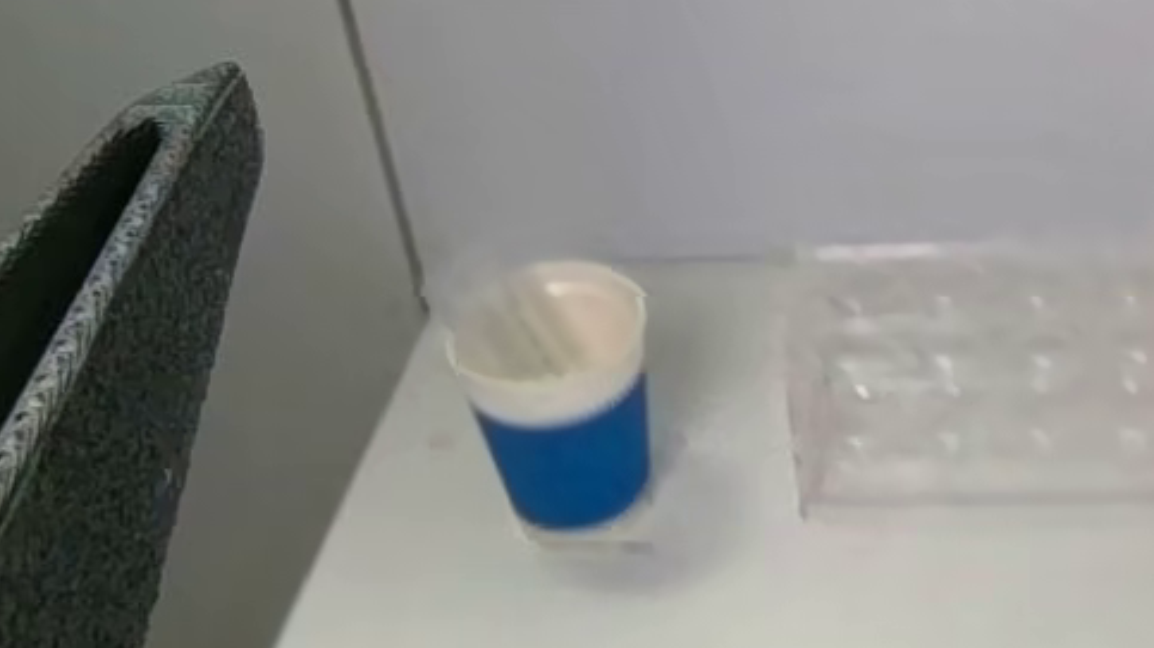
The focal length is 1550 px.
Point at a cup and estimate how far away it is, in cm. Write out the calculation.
Position in the image: (545, 333)
Opposite edges: (542, 264), (551, 534)
Span in the image = sqrt((551 - 542)^2 + (534 - 264)^2) = 270 px
Physical span ≈ 10.9 cm
Distance = focal length * physical span / span in the image = 1550 * 10.9 / 270 = 62.6 cm
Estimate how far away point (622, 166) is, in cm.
77.8
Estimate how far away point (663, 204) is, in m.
0.788
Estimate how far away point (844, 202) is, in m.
0.765
